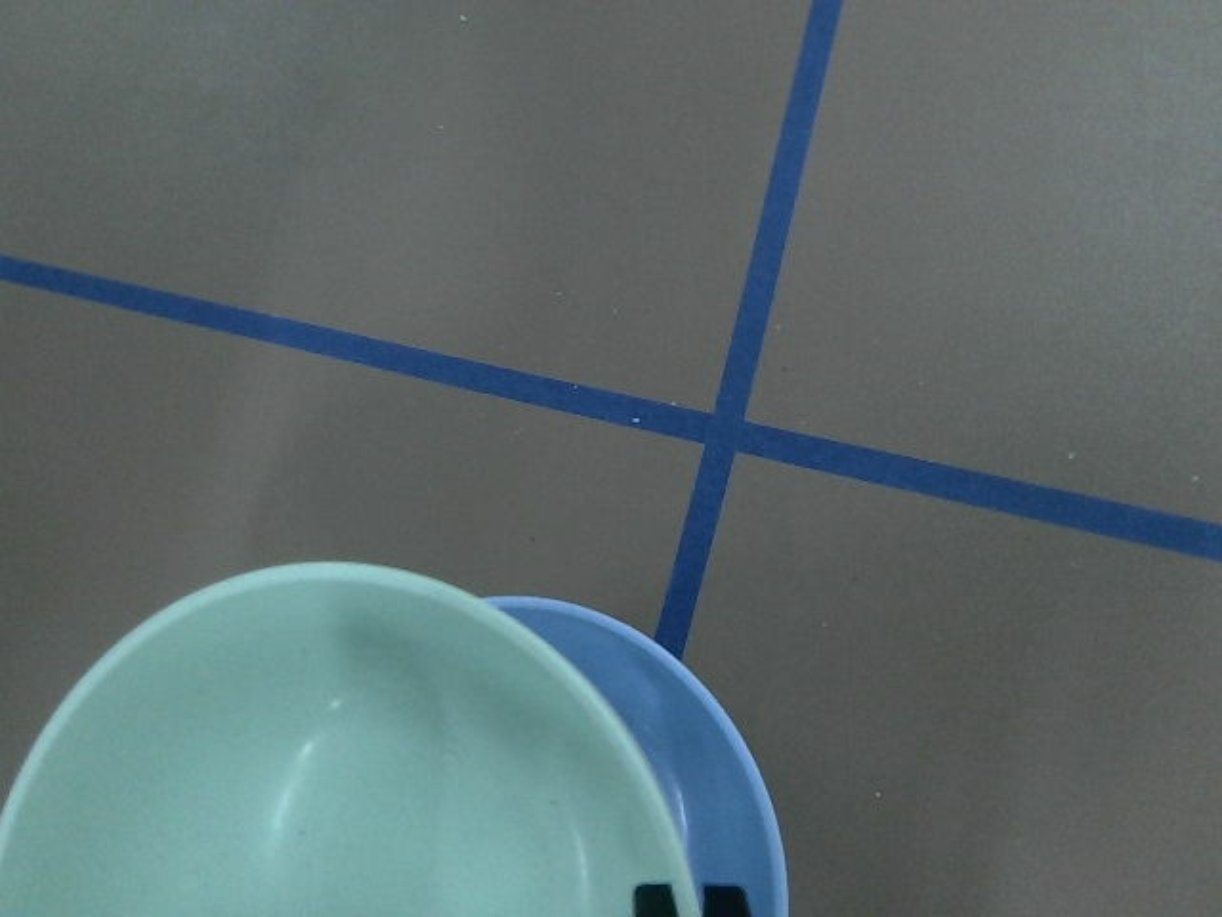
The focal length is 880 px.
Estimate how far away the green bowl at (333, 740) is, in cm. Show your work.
Physical size ≈ 12.5 cm
Edge pixels: (39, 740), (632, 740)
Size in the image = 632 - 39 = 593 px
Distance from the camera = focal length × physical size / size in the image = 880 × 12.5 / 593 = 18.5 cm
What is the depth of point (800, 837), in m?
0.26
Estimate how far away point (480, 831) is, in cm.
19.7
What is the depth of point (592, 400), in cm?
29.0
